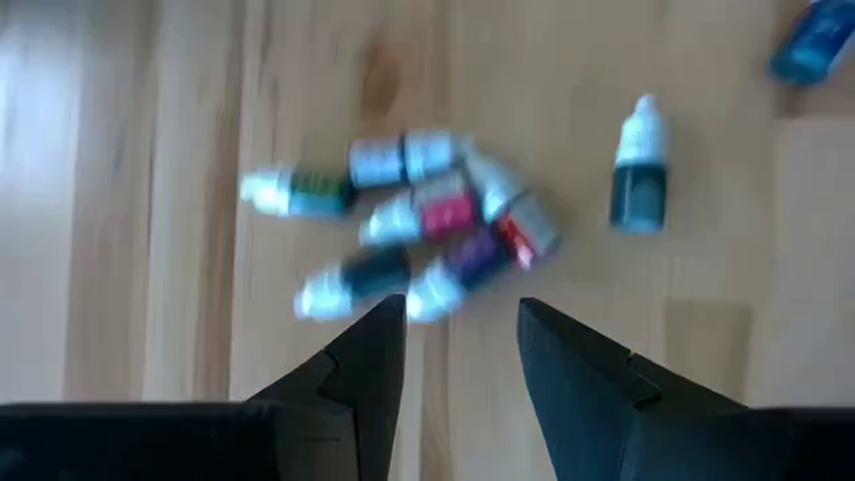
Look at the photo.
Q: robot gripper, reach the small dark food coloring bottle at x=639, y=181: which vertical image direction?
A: Up.
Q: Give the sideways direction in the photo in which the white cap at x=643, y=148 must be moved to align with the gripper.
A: Left.
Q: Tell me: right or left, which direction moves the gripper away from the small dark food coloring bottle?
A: Left.
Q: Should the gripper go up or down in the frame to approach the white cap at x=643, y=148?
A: Up.
